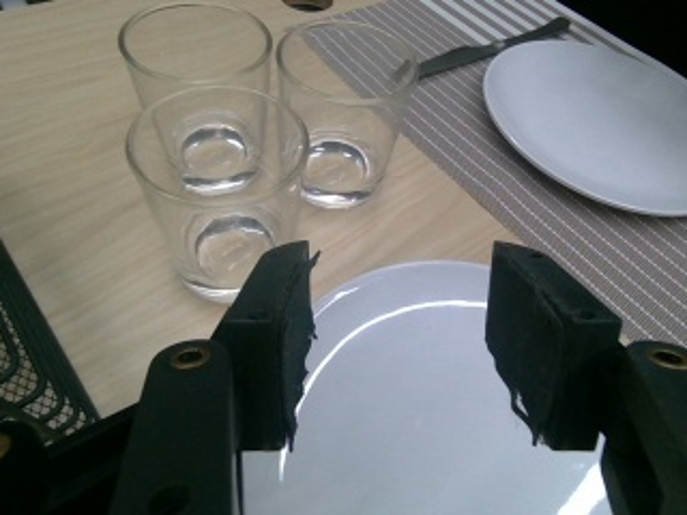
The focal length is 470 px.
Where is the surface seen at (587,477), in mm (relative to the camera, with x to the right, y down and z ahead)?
(110, 100, 205)

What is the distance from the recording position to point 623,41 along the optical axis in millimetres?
489

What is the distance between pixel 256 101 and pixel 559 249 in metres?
0.20

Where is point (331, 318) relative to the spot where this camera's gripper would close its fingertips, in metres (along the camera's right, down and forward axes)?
(-0.020, 0.022, 0.112)

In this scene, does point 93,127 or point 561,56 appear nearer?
point 93,127

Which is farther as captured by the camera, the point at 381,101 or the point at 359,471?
the point at 381,101

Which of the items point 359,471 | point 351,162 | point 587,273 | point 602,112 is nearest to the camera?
point 359,471

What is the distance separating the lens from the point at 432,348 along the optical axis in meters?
0.23

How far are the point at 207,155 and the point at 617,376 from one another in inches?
8.61

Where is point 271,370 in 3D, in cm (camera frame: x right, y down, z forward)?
(-1.1, 1.8, 7.5)

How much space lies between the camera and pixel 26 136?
300 mm

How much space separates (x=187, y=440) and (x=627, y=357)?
0.06 m

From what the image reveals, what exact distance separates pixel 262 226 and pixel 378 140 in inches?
3.58

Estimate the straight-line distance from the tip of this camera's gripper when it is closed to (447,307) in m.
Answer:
0.14

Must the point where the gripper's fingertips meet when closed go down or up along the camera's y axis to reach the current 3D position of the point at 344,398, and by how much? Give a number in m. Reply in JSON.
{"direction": "down", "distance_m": 0.057}

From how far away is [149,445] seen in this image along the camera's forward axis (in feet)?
0.18

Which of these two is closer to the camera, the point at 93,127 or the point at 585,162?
the point at 93,127

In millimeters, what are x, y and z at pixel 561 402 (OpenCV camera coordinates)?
(37, 24, 77)

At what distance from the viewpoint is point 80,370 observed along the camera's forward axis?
0.718ft

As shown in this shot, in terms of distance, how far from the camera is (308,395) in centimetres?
21.0

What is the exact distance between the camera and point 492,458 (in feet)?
0.68

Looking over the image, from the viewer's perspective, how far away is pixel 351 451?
0.20m

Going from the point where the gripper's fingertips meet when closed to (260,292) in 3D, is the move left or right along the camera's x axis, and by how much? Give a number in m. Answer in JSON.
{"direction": "left", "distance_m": 0.029}

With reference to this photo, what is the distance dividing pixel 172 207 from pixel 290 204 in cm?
4.8

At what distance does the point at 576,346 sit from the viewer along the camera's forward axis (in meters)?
0.07

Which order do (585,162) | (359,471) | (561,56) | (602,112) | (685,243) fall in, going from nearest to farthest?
(359,471)
(685,243)
(585,162)
(602,112)
(561,56)

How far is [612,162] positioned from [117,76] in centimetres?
37.0
